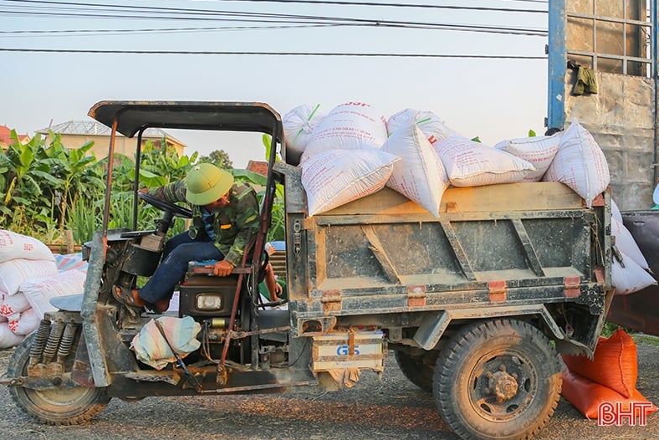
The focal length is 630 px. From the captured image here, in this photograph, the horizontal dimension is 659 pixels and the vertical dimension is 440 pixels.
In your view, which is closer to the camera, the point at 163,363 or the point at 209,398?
the point at 163,363

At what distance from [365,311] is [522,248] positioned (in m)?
1.12

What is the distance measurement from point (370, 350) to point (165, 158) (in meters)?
10.4

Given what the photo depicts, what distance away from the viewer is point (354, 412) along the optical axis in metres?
4.73

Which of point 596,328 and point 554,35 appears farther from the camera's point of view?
point 554,35

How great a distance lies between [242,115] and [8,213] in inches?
400

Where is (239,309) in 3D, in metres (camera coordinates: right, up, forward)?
(-0.59, -0.59, 4.19)

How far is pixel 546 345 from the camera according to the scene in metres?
4.09

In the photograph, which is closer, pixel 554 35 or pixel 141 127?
pixel 141 127

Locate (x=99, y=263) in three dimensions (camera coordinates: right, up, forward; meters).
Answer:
(-1.48, -0.28, 4.08)

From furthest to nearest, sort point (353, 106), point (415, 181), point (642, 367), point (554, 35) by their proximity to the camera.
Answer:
point (554, 35) → point (642, 367) → point (353, 106) → point (415, 181)

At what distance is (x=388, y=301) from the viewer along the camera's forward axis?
3870 millimetres

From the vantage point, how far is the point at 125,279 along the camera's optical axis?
173 inches

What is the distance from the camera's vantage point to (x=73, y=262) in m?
7.97

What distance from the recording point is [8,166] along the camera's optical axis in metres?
12.5

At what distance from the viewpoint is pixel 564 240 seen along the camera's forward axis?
4182 mm

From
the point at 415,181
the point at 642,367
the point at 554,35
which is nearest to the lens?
the point at 415,181

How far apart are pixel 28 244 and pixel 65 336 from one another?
10.5ft

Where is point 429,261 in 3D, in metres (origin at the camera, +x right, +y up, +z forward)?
(0.63, -0.26, 4.00)

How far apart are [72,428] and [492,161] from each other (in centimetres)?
331

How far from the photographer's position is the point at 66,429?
4.29m

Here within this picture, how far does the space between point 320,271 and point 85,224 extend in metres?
8.15

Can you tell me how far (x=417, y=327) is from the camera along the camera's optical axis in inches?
163
